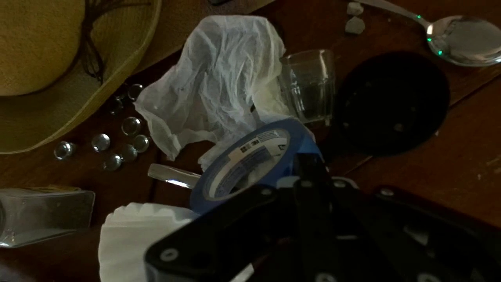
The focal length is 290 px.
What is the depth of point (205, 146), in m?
0.293
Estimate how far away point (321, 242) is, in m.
0.084
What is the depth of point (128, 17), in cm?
30.1
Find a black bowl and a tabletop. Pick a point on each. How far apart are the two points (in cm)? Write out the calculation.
Black bowl: at (393, 105), depth ≈ 25.8 cm
Tabletop: at (469, 172), depth ≈ 24.8 cm
Difference across the image ≈ 8.5 cm
Depth difference = 25.8 − 24.8 = 1.0 cm
Total distance = √(difference across the image² + depth difference²) = √(8.5² + 1.0²) = 8.6 cm
